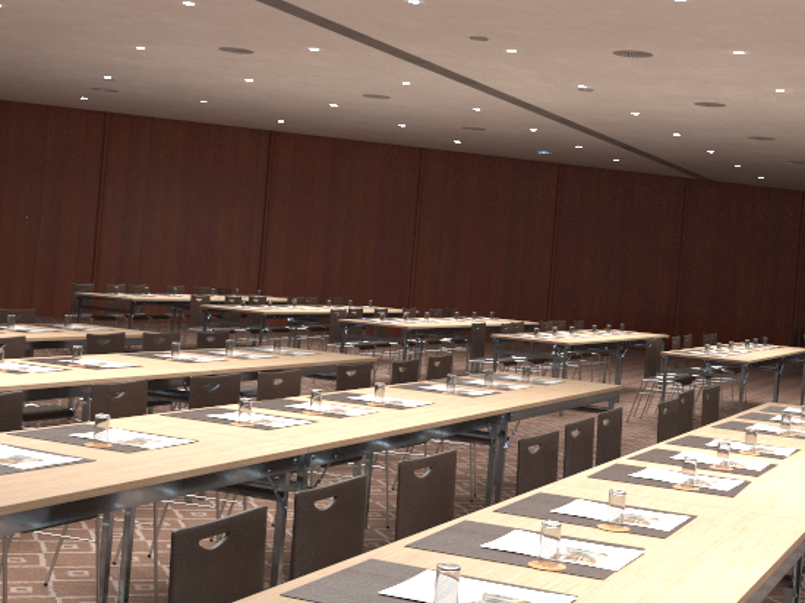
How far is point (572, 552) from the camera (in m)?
3.667
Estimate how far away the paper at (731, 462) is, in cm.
578.1
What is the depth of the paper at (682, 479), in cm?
516.9
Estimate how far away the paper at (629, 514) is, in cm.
427.7
